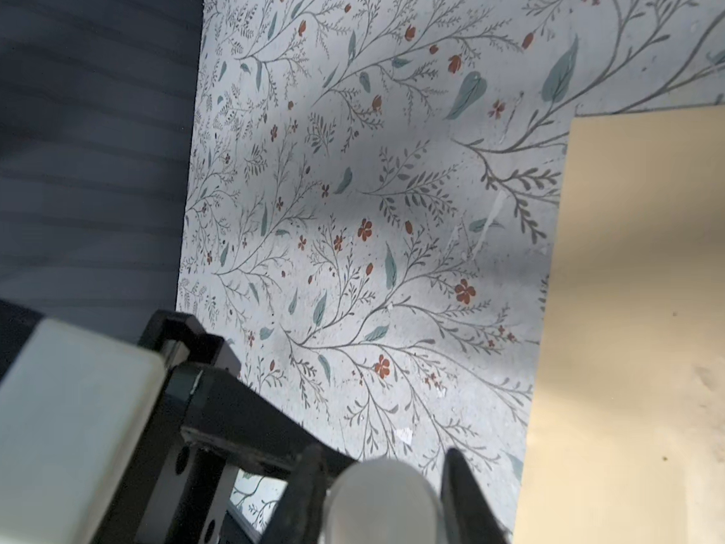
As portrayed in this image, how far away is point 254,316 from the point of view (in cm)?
47.4

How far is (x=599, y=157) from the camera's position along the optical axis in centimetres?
19.0

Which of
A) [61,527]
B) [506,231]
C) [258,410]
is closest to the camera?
[61,527]

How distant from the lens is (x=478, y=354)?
245 mm

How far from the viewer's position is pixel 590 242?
19.4 centimetres

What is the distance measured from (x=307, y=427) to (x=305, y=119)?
10.38 inches

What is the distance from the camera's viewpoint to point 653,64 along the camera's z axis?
0.571ft

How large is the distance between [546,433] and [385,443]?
0.404 feet

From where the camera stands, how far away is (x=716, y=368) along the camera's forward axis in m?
0.156

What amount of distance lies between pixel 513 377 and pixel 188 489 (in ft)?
0.513

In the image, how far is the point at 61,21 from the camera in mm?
633

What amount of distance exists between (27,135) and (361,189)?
1.874ft

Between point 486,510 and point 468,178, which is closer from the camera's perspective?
point 486,510

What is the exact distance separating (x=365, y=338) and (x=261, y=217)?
8.27 inches

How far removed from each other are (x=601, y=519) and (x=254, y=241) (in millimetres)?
390

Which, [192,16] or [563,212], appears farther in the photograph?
[192,16]

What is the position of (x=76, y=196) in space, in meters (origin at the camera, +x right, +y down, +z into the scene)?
(-0.432, -0.110, 0.664)

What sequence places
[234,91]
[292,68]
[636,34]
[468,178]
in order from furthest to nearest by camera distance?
[234,91] > [292,68] > [468,178] > [636,34]

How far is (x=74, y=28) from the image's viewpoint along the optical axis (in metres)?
0.642

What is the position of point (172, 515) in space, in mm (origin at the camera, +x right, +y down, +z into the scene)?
(-61, 73, 150)

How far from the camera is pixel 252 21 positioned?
1.710 feet

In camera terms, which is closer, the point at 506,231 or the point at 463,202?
the point at 506,231

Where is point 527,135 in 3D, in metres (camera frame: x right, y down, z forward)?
(0.090, -0.070, 0.222)
